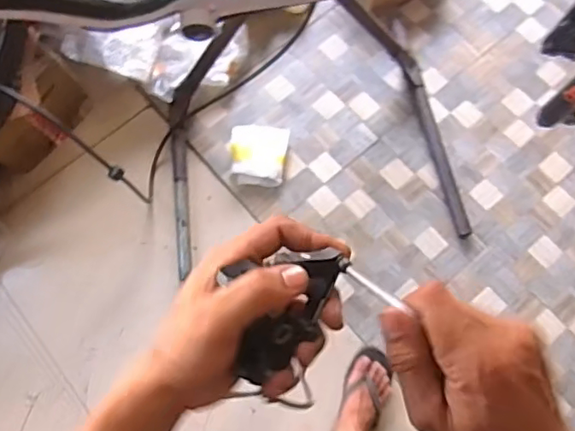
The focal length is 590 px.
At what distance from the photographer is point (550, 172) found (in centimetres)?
154.5

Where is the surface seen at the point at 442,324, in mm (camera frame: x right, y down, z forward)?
(82, 58, 312)

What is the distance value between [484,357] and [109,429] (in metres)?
0.215

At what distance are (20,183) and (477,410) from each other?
146.8cm

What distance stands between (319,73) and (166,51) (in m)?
0.424

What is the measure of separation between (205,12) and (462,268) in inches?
38.16

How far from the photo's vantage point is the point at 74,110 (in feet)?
5.353

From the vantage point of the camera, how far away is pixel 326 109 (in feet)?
5.283

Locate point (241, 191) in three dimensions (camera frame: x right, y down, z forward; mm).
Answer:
(-120, -63, 1534)

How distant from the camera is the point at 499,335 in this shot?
0.314 meters

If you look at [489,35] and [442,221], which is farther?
[489,35]

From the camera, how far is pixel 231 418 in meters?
1.353

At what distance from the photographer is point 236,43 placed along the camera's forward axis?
1.611 meters

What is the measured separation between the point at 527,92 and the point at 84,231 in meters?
1.271

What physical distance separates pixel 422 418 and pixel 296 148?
129.1 cm

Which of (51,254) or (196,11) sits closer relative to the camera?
(196,11)

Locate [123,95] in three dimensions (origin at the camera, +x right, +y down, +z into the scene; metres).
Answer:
(-0.452, -0.331, 1.622)

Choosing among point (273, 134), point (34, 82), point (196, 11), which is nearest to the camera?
point (196, 11)

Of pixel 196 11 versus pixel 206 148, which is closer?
pixel 196 11

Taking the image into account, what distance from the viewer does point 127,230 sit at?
152.5cm

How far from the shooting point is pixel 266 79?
1632 millimetres

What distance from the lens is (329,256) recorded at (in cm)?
36.5

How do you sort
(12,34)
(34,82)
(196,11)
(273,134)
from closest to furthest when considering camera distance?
(196,11) → (12,34) → (34,82) → (273,134)
